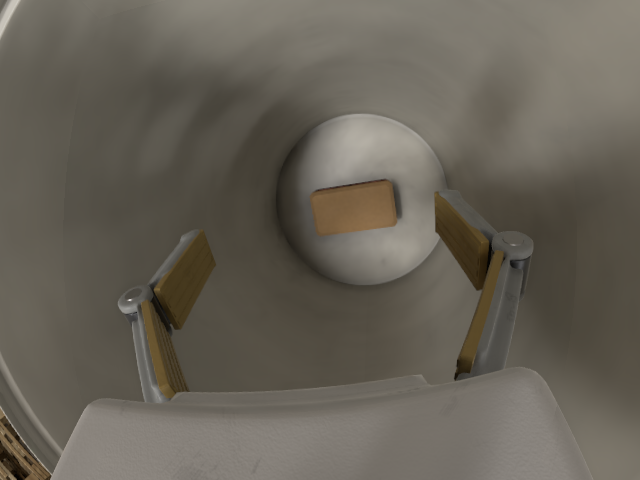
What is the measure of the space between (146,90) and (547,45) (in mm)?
193

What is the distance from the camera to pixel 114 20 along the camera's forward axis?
94 mm

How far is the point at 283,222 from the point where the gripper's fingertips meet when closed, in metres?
0.269

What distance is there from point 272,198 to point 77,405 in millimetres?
332

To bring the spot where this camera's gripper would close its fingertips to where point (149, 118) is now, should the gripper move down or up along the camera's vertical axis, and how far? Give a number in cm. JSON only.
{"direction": "up", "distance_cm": 6.9}

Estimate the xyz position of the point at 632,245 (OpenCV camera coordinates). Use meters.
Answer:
(0.134, 0.002, 0.094)

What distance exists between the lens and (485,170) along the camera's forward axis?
0.250m

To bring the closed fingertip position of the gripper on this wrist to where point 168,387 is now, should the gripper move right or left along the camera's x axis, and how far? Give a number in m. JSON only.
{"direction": "left", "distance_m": 0.042}

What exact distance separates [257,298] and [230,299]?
0.126 feet

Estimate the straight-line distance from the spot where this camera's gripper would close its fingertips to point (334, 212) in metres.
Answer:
0.219

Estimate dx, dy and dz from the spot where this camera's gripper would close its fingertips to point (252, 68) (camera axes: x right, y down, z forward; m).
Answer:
(-0.045, -0.112, 0.023)

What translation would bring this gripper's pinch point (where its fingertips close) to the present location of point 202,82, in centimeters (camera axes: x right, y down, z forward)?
(-7.2, -9.5, 0.6)

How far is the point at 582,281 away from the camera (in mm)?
133

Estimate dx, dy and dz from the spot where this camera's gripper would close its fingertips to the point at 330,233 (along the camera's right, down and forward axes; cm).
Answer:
(1.3, -0.5, 22.5)

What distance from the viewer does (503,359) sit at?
0.244 feet

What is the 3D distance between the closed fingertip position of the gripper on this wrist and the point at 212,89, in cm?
12.1

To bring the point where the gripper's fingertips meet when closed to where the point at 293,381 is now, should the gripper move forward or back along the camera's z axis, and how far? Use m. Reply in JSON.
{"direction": "forward", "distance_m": 0.084}

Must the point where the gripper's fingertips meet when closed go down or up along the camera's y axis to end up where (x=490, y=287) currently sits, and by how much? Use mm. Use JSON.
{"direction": "down", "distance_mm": 18}

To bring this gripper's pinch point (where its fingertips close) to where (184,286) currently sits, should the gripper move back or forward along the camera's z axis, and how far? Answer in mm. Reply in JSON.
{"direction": "back", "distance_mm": 24}

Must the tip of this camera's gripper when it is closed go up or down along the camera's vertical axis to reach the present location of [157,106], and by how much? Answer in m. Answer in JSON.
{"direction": "up", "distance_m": 0.075}
